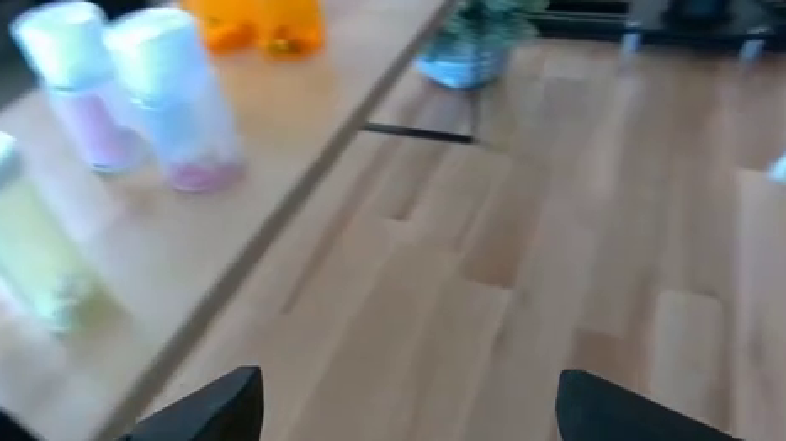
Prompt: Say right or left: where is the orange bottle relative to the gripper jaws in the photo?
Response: left

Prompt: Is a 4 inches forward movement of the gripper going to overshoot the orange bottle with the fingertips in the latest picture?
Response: no

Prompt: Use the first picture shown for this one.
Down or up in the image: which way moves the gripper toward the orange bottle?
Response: up

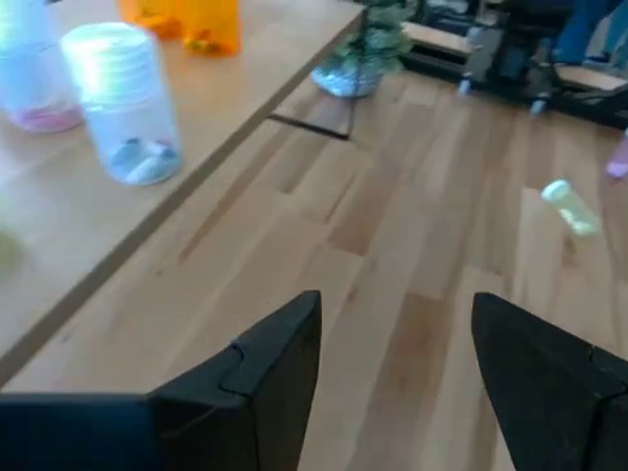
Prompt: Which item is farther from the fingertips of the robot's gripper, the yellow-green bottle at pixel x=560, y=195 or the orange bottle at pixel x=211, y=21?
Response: the yellow-green bottle

